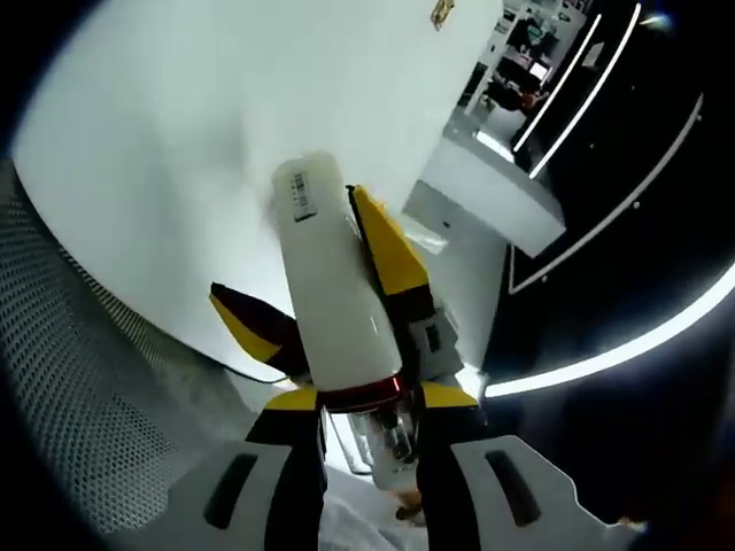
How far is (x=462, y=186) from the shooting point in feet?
9.081

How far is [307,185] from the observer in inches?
4.34

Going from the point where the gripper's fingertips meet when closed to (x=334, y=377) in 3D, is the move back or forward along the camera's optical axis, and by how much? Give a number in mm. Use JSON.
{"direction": "back", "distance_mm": 36}

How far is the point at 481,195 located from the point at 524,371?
7.487 ft

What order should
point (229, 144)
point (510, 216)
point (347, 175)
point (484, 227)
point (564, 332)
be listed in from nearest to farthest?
point (229, 144) < point (347, 175) < point (564, 332) < point (510, 216) < point (484, 227)

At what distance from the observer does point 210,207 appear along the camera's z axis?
12.1 centimetres

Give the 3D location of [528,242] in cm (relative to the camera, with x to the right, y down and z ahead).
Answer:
(213.5, -45.1, 280.3)

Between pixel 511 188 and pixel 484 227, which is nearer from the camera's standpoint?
pixel 511 188

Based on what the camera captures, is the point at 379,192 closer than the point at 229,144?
No

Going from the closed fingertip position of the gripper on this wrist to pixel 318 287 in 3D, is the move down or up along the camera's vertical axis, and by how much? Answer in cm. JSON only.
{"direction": "up", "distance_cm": 4.6}

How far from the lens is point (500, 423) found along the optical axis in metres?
2.298

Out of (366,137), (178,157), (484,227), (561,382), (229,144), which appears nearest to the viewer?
(178,157)

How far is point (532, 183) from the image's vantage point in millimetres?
2551

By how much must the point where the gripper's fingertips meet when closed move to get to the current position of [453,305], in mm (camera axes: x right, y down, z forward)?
(1037, 331, 2851)

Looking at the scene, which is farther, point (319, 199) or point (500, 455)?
point (319, 199)

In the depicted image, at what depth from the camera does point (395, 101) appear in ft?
0.920

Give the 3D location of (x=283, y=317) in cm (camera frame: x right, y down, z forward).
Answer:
(-4.5, 2.1, 11.6)

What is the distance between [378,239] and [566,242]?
11.737 ft

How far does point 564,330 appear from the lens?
2218 millimetres

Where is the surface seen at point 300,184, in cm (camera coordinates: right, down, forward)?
(-3.5, -4.5, 11.1)

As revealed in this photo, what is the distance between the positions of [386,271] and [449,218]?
375.1 centimetres

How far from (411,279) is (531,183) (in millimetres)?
3426

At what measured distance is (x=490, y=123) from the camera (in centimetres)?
373.6

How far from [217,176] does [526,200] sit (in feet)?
10.307

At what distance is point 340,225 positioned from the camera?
0.103 m

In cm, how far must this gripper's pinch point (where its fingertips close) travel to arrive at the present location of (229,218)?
13.3

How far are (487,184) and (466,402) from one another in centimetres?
305.5
